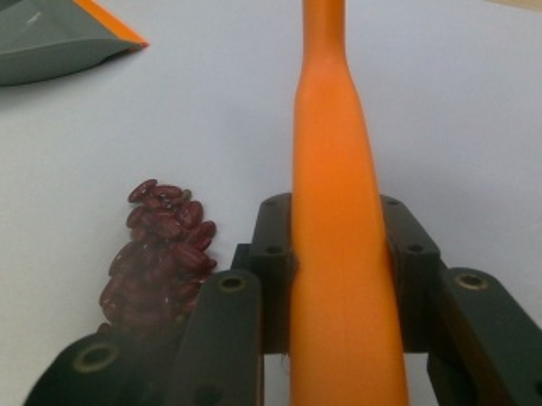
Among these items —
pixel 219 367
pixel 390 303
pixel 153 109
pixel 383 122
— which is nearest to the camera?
pixel 219 367

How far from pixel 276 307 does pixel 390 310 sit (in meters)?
0.023

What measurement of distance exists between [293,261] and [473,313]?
0.121ft

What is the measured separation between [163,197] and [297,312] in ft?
0.429

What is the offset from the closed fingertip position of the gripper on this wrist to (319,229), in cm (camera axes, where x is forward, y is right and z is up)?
(-2.7, -0.5, 0.0)

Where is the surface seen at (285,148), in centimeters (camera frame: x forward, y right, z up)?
(20.1, 0.8, 3.0)

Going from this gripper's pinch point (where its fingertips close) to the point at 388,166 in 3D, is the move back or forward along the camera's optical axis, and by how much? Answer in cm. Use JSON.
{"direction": "forward", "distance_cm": 7.3}

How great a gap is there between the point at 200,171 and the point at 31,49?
161 millimetres

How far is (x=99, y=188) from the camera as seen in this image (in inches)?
7.89

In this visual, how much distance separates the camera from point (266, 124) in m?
0.216

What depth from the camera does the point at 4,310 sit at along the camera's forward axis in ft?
0.533

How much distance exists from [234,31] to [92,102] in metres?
0.118

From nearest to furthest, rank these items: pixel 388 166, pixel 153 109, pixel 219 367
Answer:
pixel 219 367
pixel 388 166
pixel 153 109

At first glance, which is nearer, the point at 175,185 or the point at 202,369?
the point at 202,369

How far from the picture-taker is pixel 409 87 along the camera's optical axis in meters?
0.221

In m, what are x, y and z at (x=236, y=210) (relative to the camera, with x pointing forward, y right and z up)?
(0.179, -0.016, -0.004)

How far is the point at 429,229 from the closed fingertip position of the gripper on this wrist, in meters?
0.072

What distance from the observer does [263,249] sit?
0.080 m

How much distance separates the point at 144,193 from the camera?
0.192 meters

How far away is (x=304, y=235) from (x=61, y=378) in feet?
0.169

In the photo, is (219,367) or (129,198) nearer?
(219,367)

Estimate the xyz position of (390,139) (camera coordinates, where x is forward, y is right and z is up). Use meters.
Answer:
(0.196, 0.065, 0.035)

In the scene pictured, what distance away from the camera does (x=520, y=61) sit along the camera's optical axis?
223 mm

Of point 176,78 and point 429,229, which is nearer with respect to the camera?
point 429,229

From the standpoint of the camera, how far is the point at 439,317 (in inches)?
2.71

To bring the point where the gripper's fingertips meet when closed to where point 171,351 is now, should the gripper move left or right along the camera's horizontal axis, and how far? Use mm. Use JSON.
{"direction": "left", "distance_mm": 34}

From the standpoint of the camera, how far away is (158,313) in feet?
0.490
